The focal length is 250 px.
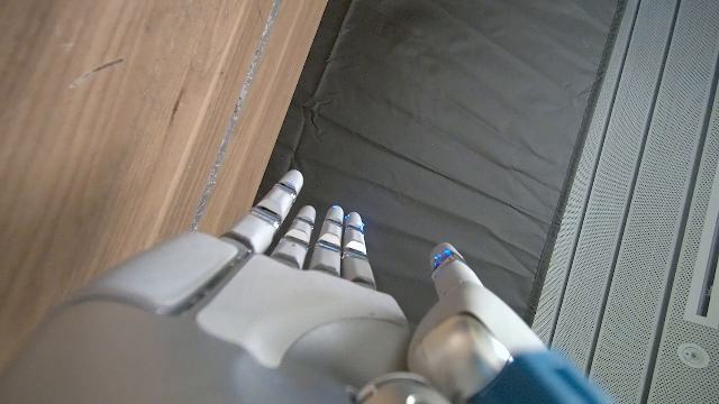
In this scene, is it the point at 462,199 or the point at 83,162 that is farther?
the point at 462,199

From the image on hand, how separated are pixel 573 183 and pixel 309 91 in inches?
31.68

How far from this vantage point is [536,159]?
736mm

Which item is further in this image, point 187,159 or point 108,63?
point 187,159

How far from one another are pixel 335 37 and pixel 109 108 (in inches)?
23.19

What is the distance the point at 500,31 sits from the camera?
71.4cm

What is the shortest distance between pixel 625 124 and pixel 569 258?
28.81 inches

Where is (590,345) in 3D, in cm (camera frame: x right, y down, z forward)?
(106.8, 58.4, 118.5)

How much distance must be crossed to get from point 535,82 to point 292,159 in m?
0.72

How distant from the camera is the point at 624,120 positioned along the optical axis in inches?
53.87

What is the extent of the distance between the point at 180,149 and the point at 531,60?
900 mm

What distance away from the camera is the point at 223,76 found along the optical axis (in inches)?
11.10

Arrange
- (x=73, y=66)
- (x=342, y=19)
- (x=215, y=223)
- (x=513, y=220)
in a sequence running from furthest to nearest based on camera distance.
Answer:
(x=513, y=220) > (x=342, y=19) > (x=215, y=223) > (x=73, y=66)

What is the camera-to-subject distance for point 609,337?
3.693 feet

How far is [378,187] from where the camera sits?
2.132 ft

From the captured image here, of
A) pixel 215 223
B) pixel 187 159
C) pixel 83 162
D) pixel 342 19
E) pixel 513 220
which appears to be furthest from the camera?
pixel 513 220

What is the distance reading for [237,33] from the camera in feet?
0.93

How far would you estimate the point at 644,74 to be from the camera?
4.439 feet

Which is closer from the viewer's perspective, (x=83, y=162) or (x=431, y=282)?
(x=83, y=162)

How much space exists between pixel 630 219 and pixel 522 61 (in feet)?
3.39

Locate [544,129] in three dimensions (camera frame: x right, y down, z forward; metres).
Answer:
(0.532, -0.222, 0.740)

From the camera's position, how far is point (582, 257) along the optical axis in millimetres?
1342

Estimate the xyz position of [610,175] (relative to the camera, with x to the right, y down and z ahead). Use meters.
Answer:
(1.319, -0.175, 1.343)
